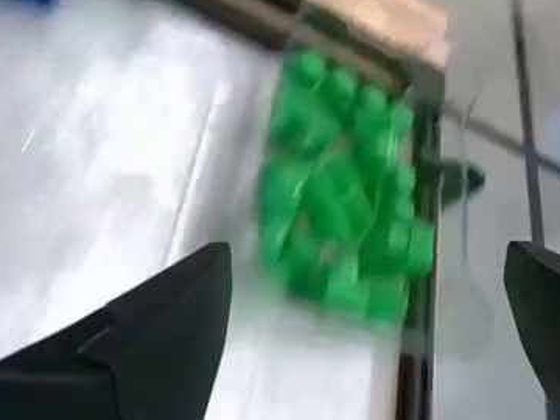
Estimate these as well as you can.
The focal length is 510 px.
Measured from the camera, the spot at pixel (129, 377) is 6.4 cm away.
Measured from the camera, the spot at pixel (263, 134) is 42.7 cm away.
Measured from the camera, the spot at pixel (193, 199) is 38.1 cm away.
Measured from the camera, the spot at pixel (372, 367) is 39.5 cm away.
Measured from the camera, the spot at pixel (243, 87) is 43.7 cm away.
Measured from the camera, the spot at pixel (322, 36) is 48.4 cm away.
